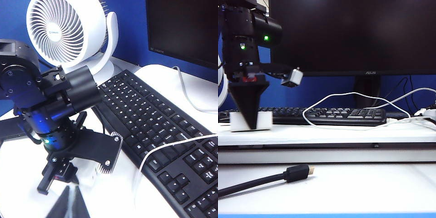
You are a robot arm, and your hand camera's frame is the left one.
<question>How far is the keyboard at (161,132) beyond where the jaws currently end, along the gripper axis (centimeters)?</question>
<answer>About 27.4 centimeters.</answer>
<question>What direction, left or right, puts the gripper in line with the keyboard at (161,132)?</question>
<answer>Easy: right.</answer>
